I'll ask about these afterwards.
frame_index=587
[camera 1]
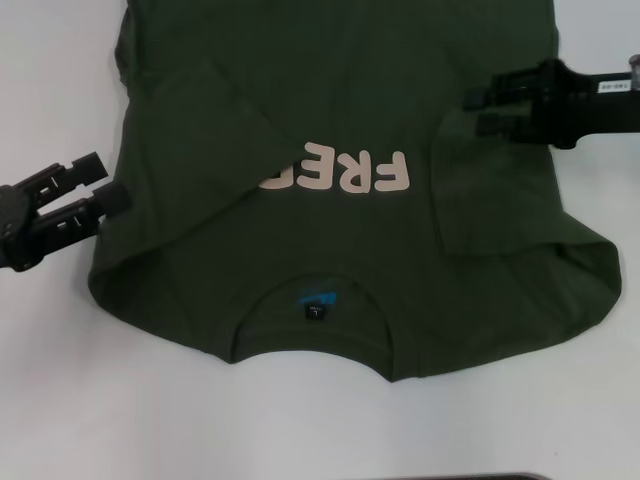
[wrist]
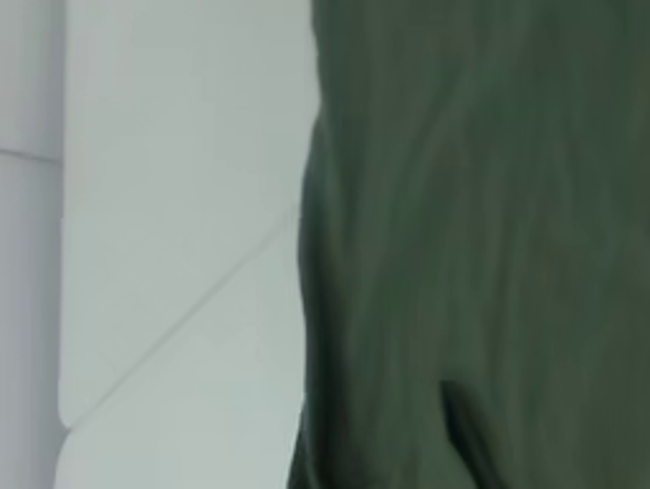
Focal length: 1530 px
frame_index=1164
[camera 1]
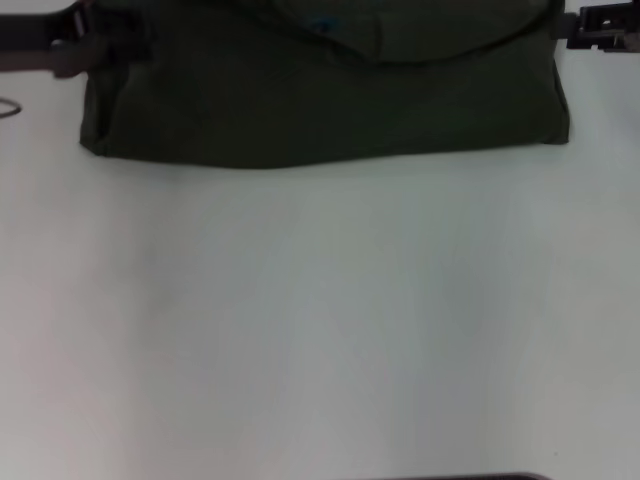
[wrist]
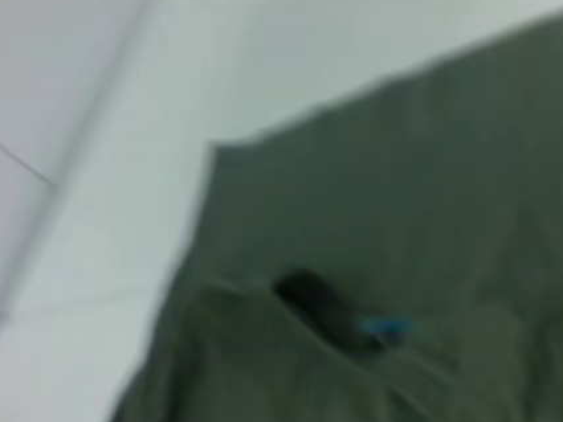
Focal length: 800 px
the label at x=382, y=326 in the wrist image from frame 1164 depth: 50cm
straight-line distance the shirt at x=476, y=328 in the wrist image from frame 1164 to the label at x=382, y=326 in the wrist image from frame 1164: 7cm
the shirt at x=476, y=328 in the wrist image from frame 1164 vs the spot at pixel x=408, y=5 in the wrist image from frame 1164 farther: the spot at pixel x=408, y=5 in the wrist image from frame 1164
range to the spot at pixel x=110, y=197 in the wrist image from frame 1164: 100cm
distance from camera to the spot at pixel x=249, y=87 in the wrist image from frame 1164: 90cm
